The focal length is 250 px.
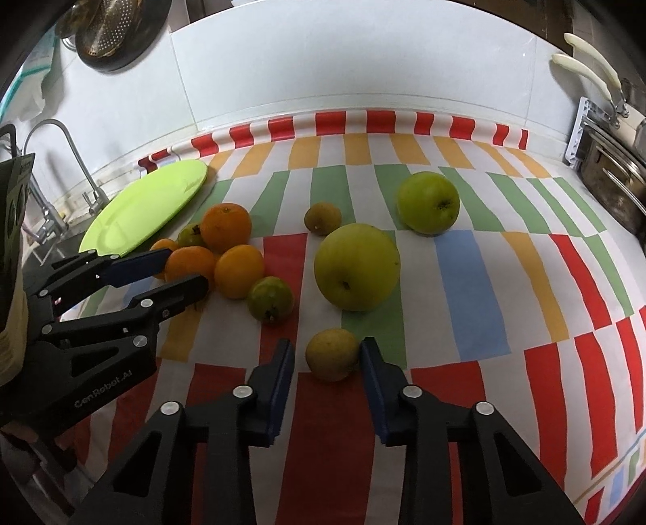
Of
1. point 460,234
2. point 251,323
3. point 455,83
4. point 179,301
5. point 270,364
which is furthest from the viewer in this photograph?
point 455,83

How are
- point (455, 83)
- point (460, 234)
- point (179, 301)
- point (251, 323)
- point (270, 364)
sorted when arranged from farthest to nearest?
point (455, 83) > point (460, 234) > point (251, 323) > point (179, 301) > point (270, 364)

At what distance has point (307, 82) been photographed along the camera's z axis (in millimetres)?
282

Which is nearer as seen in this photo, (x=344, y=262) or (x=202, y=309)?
(x=344, y=262)

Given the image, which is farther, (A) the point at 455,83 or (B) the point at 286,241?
(A) the point at 455,83

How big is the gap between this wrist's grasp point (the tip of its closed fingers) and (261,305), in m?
0.044

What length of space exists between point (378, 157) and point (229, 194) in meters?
0.180

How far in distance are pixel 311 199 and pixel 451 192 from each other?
0.127 meters

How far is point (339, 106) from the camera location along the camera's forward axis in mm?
309

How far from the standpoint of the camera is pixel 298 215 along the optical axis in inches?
8.41

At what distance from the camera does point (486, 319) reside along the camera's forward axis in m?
0.136

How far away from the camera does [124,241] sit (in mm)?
225

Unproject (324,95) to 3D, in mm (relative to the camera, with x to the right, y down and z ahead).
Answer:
(-4, -273, 300)

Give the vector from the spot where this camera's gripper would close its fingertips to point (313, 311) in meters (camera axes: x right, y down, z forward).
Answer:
(-0.009, -0.016, 0.024)

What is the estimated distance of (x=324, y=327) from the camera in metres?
0.146

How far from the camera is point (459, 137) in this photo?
310mm

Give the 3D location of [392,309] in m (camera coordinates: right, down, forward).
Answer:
(0.041, 0.019, 0.149)

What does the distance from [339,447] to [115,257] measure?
0.593 ft

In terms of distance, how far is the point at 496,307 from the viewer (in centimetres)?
13.9

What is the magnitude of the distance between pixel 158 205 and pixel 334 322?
0.277 m

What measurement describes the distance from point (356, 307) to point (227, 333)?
0.274ft

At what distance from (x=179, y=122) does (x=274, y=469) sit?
484mm

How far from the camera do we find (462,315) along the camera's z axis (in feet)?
0.459

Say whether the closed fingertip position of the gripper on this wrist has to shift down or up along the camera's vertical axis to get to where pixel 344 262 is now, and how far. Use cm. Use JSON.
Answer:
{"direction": "up", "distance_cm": 4.4}

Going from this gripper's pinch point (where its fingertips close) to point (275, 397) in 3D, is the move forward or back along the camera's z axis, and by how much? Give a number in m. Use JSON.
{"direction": "back", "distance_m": 0.051}

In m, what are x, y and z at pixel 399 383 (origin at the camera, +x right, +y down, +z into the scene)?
(0.027, 0.040, 0.085)

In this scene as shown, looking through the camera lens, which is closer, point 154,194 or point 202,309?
point 202,309
